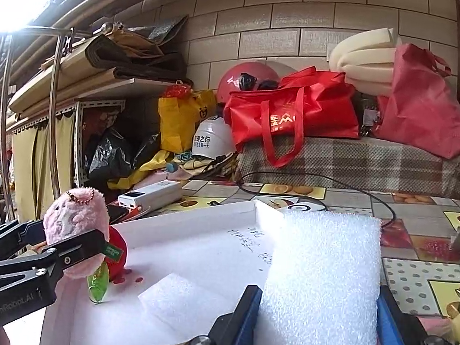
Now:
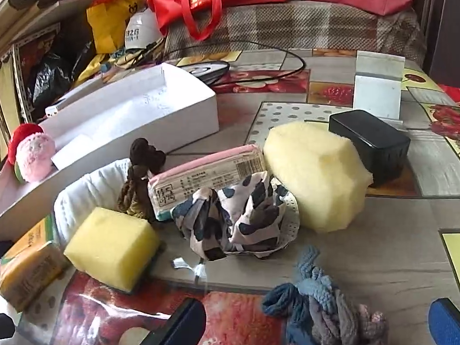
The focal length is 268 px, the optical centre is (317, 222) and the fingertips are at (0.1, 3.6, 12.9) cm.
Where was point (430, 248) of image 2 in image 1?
out of view
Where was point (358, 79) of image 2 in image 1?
out of view
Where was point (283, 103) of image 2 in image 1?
[400, 260]
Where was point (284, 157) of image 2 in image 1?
out of view
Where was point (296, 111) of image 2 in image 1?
[415, 269]
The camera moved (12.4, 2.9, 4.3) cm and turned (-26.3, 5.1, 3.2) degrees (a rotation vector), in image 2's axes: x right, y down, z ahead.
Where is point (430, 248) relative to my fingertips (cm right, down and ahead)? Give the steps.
Match in image 1: out of view, so can't triangulate
Estimated depth ≈ 16.5 cm
Right of the camera ≈ 7.5 cm
Down from the camera ≈ 1.7 cm
From the fingertips = (right, down, depth) - fingertips = (7.5, 1.7, 16.5) - (0.1, 3.6, 12.9) = (7.4, -1.9, 3.6) cm
Between the fingers? no
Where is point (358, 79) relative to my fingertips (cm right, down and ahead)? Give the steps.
Match in image 1: out of view, so can't triangulate
Estimated depth ≈ 27.2 cm
Right of the camera ≈ 4.7 cm
Down from the camera ≈ -16.3 cm
From the fingertips = (right, down, depth) - fingertips = (4.7, -16.3, 27.2) - (0.1, 3.6, 12.9) = (4.6, -19.9, 14.3) cm
Between the fingers? no
